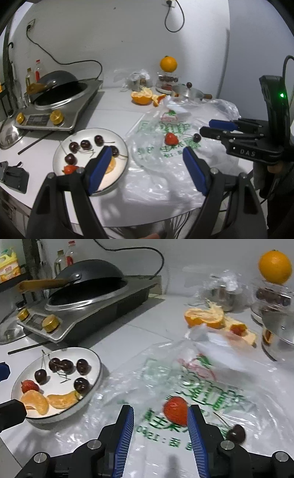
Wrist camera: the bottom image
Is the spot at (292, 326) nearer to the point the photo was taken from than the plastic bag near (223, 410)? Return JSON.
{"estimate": false}
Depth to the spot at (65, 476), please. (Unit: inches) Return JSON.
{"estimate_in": 2.5}
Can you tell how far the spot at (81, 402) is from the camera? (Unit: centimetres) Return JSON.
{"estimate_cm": 24.9}
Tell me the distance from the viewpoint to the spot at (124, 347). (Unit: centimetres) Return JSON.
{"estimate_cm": 41.2}
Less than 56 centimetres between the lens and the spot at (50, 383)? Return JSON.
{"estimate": true}
